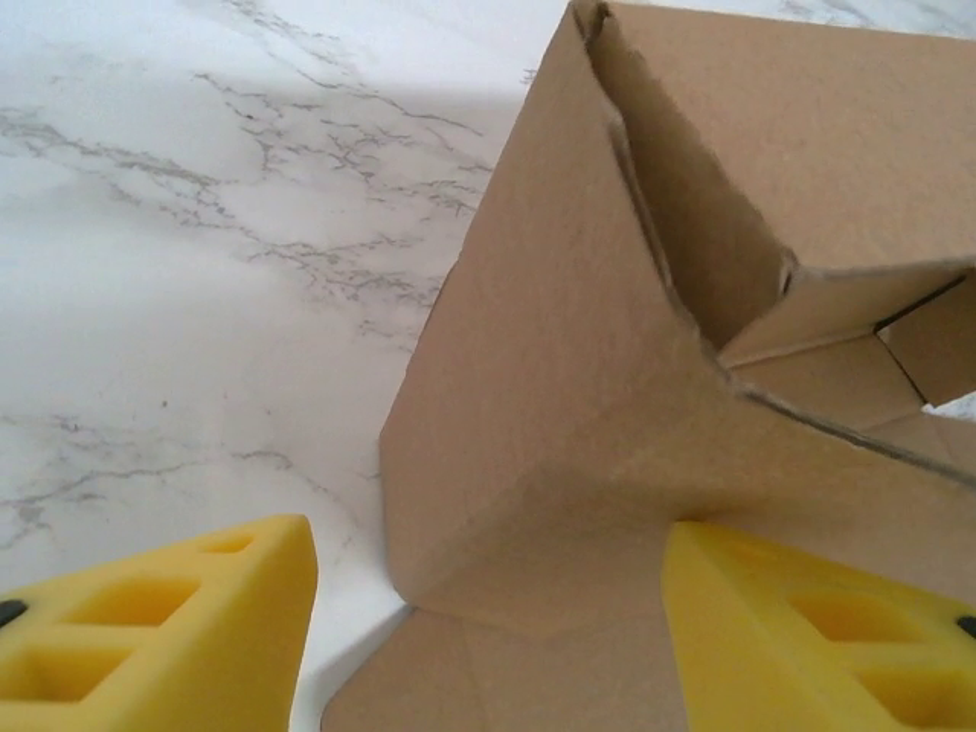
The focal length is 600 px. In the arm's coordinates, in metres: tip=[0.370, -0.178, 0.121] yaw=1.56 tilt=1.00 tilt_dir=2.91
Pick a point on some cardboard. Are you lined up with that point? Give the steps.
Cardboard: pixel (790, 160)
Going straight down, the gripper lands at: (378, 597)
Offset right in the picture ≈ 0.020 m
Offset up in the picture ≈ 0.040 m
Picture right, in the arm's axes = (cos(yaw), sin(yaw)) = (cos(1.56), sin(1.56)) = (0.011, 1.000)
Picture up, in the arm's axes = (-sin(yaw), cos(yaw)) = (-1.000, 0.011)
Move = offset right * picture right + offset up * picture up = 0.020 * (0.011, 1.000) + 0.040 * (-1.000, 0.011) = (-0.040, 0.020) m
Goal = tip + move = (0.370, -0.178) + (-0.040, 0.020) = (0.330, -0.158) m
Distance to move = sqrt((-0.040)^2 + 0.020^2) = 0.045 m
Lined up (within 0.02 m)? 0.045 >= 0.02, so no
